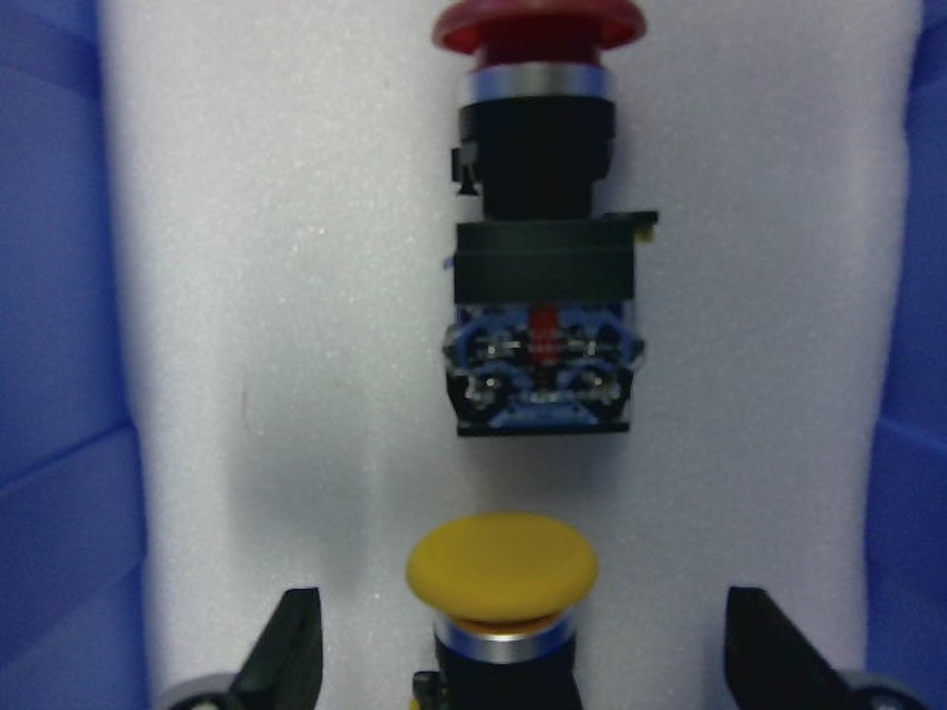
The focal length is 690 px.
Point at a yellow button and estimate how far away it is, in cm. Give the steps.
Position in the image: (494, 568)
Endpoints: (407, 567), (597, 567)
Size in the image = 597 - 407 = 190 px
Real size ≈ 3.9 cm
Distance from the camera = focal length × real size / size in the image = 690 × 3.9 / 190 = 14.2 cm
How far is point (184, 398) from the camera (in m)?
0.155
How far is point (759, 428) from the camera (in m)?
0.156
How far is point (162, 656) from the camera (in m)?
0.163
